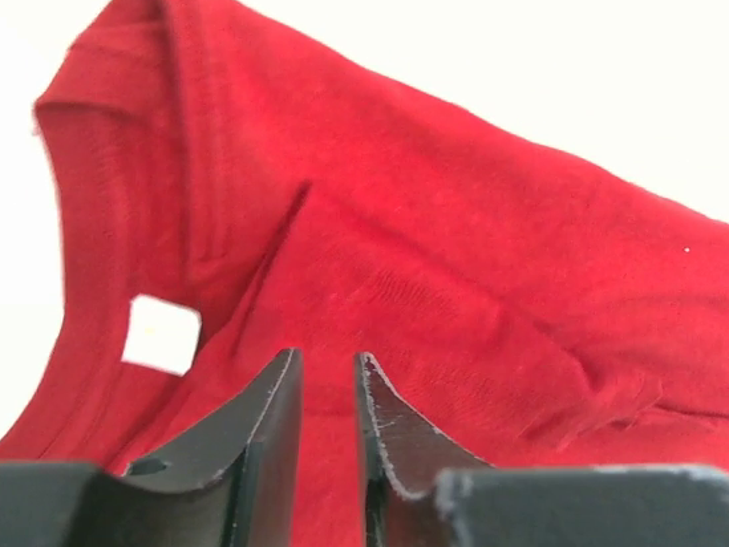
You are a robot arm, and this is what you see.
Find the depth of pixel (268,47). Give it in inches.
7.4in
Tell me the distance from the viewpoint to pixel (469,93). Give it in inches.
9.2in
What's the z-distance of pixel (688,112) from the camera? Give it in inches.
11.1in
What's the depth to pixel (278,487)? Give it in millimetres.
84mm
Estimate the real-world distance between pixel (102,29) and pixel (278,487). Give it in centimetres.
16.1cm
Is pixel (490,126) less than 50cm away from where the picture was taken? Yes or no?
Yes
